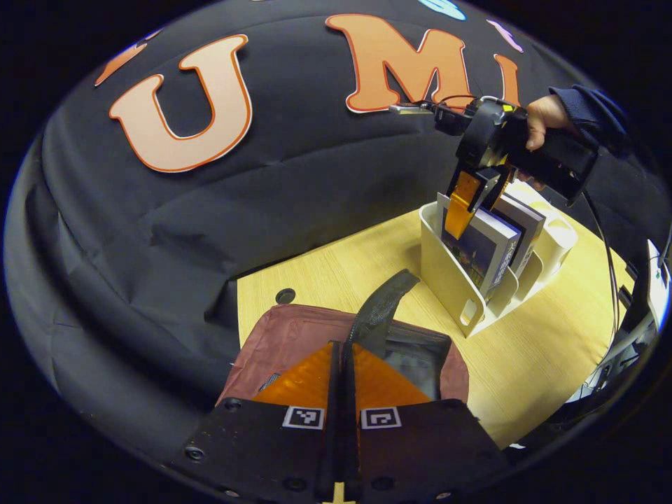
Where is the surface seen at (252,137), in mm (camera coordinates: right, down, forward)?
(-156, -244, 348)

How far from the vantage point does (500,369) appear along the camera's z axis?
0.923 feet

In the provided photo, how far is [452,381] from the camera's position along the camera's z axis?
255 mm

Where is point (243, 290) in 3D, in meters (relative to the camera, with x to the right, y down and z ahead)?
(-0.272, 0.129, 0.613)

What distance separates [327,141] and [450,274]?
0.378m

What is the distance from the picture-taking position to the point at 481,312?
296mm

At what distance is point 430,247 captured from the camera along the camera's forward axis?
16.59 inches

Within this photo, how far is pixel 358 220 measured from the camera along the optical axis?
628 millimetres

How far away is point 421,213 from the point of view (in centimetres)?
40.8

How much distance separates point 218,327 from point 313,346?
1.060 feet

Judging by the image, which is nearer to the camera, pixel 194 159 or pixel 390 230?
pixel 194 159

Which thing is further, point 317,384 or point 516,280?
point 516,280

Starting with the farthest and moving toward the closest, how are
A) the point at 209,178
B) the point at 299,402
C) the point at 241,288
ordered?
1. the point at 241,288
2. the point at 209,178
3. the point at 299,402

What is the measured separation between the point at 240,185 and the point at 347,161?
0.239m

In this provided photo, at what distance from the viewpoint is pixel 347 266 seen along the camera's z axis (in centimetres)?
59.4

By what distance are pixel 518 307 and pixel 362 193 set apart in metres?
0.492

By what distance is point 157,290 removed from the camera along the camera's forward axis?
1.406ft

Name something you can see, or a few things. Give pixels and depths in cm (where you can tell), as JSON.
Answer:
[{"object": "schoolbag", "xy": [289, 336], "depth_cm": 35.9}, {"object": "dark sleeve", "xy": [590, 112]}, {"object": "black strap", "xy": [380, 308]}]
